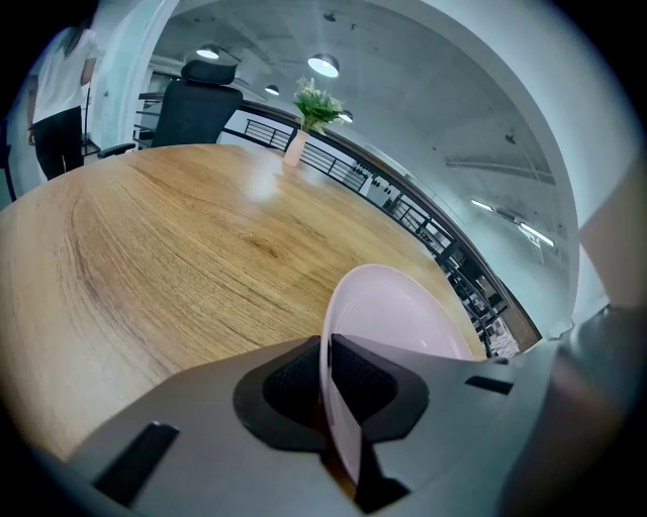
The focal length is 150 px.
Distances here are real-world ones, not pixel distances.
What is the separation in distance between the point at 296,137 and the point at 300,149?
0.153 feet

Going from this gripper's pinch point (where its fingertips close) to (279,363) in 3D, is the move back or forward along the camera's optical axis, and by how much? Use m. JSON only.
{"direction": "back", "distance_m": 0.043}

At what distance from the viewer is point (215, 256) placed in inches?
4.68

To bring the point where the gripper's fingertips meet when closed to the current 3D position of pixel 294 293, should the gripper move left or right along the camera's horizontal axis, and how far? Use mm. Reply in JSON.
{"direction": "left", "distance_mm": 34}

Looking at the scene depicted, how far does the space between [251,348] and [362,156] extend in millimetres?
950

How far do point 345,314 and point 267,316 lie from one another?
0.231 ft

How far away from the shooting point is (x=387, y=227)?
0.551 m

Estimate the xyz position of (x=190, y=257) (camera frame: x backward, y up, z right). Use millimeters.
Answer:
(-104, 2, -110)

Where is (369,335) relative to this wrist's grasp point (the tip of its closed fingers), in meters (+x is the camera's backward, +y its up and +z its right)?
(-0.032, -0.024, 0.040)

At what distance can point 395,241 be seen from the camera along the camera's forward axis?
464 millimetres

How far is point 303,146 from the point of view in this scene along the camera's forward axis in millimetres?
487

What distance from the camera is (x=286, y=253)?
169 mm

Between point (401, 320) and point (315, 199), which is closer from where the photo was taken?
point (401, 320)

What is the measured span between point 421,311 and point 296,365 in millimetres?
193

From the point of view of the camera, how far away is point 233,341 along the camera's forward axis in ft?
0.275

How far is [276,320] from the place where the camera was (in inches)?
4.35

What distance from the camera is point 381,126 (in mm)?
3589

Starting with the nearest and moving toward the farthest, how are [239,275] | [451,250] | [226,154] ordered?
1. [239,275]
2. [226,154]
3. [451,250]

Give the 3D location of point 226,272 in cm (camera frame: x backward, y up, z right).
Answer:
(-11.6, -1.0, -8.0)

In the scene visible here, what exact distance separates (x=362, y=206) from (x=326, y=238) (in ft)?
1.392

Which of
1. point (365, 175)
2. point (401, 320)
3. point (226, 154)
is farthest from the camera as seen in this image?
point (365, 175)

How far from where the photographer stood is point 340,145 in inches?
29.01

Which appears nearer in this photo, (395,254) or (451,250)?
(395,254)

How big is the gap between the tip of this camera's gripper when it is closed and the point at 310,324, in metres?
0.022

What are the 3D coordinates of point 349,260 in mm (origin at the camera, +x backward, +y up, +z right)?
(-228, 0, 40)

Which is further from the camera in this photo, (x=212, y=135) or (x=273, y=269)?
(x=212, y=135)

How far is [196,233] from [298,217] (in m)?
0.154
